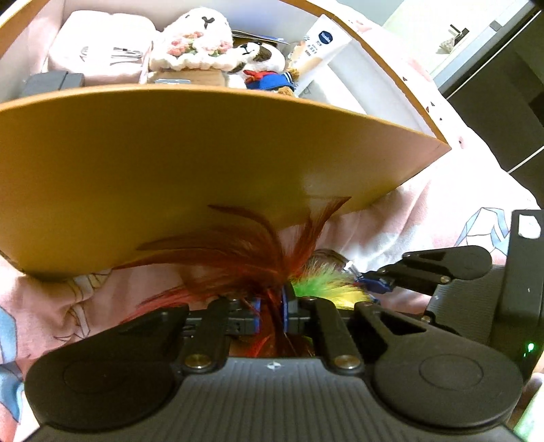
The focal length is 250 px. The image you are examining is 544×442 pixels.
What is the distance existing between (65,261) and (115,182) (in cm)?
6.6

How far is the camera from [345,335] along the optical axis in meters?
0.07

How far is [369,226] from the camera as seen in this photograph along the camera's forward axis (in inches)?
10.02

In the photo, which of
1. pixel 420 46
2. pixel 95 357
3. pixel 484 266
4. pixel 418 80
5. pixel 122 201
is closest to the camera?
pixel 95 357

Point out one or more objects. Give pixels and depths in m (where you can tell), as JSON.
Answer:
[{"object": "pink pouch", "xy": [101, 47], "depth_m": 0.096}, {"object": "small dog plush", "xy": [258, 64], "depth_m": 0.196}, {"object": "white plush", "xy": [193, 40], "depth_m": 0.131}, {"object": "orange box", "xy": [169, 169], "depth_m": 0.070}, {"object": "pink patterned cloth", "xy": [424, 211], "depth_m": 0.224}, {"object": "feather shuttlecock", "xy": [258, 258]}]

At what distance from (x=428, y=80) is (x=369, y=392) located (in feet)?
2.74

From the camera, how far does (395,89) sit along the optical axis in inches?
7.90

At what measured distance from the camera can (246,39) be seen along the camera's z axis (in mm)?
194

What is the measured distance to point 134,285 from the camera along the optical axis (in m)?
0.14

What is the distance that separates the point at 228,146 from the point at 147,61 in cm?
12.3

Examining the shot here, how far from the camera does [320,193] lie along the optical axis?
5.87 inches

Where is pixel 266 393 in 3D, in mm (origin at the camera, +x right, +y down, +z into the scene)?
(-1, 38, 49)

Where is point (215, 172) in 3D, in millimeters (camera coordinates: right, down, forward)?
(-19, -19, 83)

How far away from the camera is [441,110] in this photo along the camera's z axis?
1.581 ft

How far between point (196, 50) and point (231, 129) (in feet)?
0.38

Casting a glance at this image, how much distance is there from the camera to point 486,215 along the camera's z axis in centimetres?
19.2

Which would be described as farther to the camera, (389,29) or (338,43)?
(389,29)

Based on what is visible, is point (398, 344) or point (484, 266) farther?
point (484, 266)
